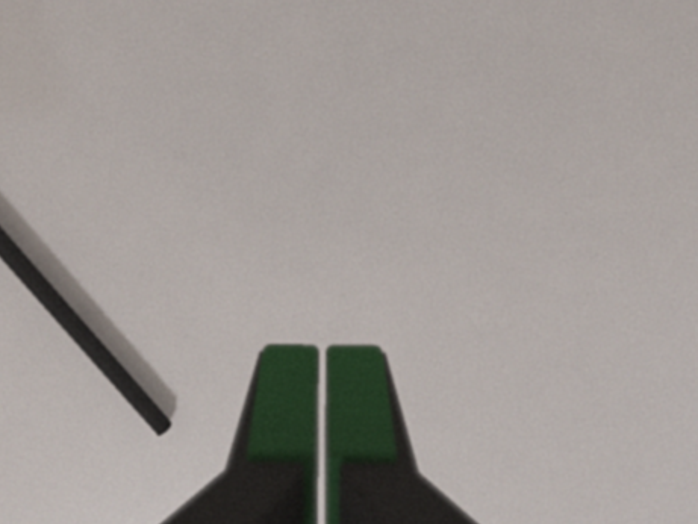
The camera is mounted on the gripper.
(1) From where this photo was taken, how far away is the point at [359, 84], in centimeters?
Solution: ~14.5 cm
(2) Compute the norm of the vector from the point at [283, 144] to the point at [342, 35]. Measure in centimeters.
Solution: ~2.4 cm
(3) Report the depth value at the point at [173, 271]. Measure in centimeters.
Solution: ~15.8 cm
(4) please estimate depth for the point at [250, 209]
Measure in centimeters.
Solution: ~15.4 cm
(5) Is the point at [283, 144] more distant from the camera than 8 cm? Answer yes or no.
Solution: yes
(6) In three-dimensional space, how far apart are the point at [359, 84] and the point at [173, 271], in centimeters?
Solution: ~5.5 cm
(7) How much distance separates the camera from the point at [197, 411], in centimeters?
Solution: ~17.1 cm
(8) Estimate the camera's range to the point at [536, 317]. Measure in centimeters.
Solution: ~16.5 cm
